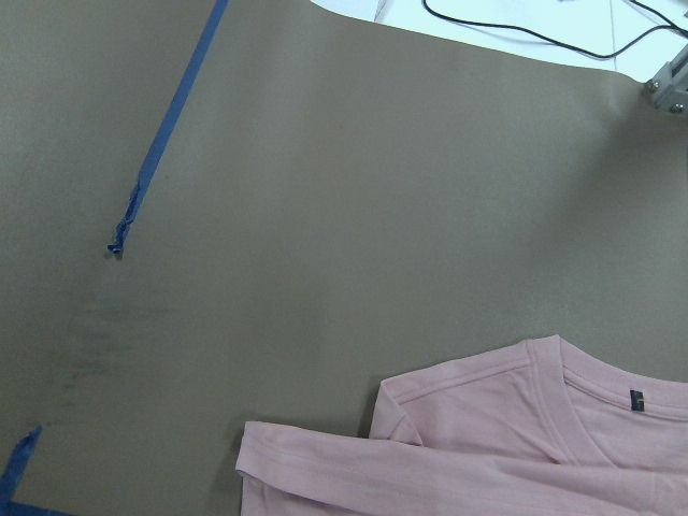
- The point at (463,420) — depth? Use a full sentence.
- The point at (463,420) lies at roughly 290 millimeters from the camera.
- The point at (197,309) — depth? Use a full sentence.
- The point at (197,309) lies at roughly 300 millimeters from the camera.
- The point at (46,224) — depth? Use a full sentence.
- The point at (46,224) lies at roughly 311 millimeters from the camera.
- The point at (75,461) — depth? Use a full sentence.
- The point at (75,461) lies at roughly 259 millimeters from the camera.
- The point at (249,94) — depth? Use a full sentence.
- The point at (249,94) lies at roughly 372 millimeters from the camera.
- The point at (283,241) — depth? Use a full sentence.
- The point at (283,241) lies at roughly 325 millimeters from the camera.
